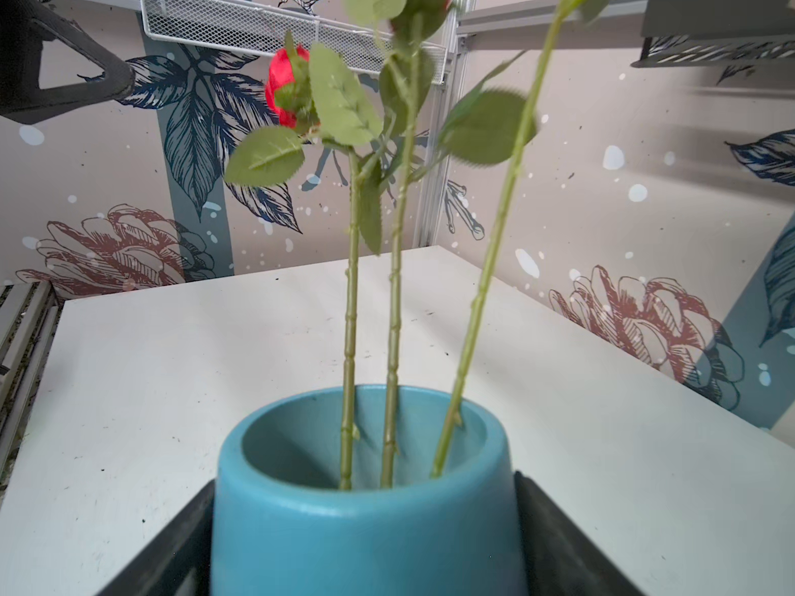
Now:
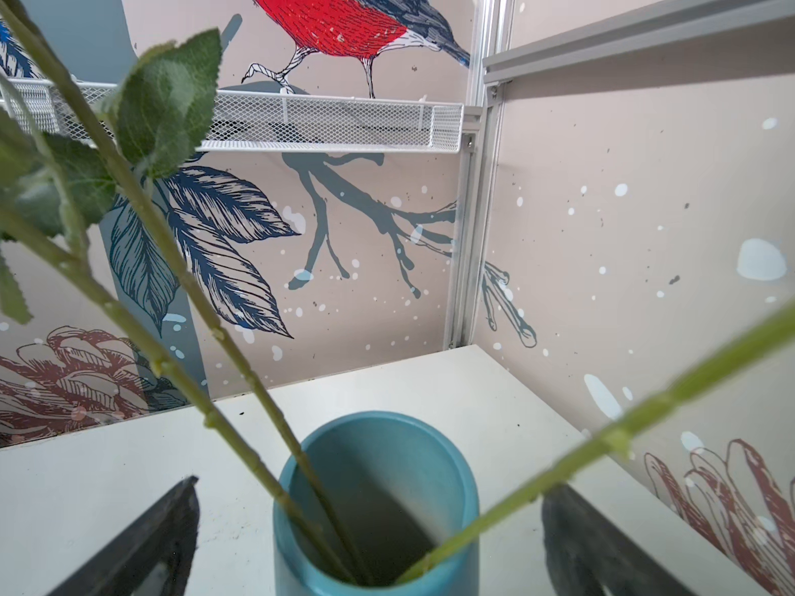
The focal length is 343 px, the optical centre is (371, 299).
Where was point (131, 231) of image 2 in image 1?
[183, 124]
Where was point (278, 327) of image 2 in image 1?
[291, 223]
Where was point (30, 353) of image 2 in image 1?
[93, 226]
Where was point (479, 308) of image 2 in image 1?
[442, 217]
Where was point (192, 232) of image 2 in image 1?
[230, 131]
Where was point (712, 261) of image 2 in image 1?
[591, 161]
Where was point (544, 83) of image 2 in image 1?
[499, 39]
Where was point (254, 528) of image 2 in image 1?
[316, 328]
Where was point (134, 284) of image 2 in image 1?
[182, 172]
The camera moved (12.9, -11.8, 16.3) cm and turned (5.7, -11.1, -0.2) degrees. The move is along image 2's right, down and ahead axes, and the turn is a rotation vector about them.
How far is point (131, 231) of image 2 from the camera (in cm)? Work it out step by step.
Same point in image 1: (183, 124)
Lens distortion: small, but non-square pixels can throw off triangulation
Depth ≈ 44.7 cm
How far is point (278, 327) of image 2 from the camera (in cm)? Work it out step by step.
Same point in image 1: (291, 223)
Lens distortion: small
With the camera's turn undone = (291, 223) rotated by (-5.7, 11.1, 0.2) degrees = (360, 260)
Shift in x = 360 − 278 = 82 px
Pixels from centre = 360 − 371 = -11 px
Depth = (focal length × move right − pixels from centre × move ahead) / shift = (343 × 12.9 − (-11) × 16.3) / 82 = (4424.7 − (-179.3)) / 82 = 4604 / 82 = 56.1 cm
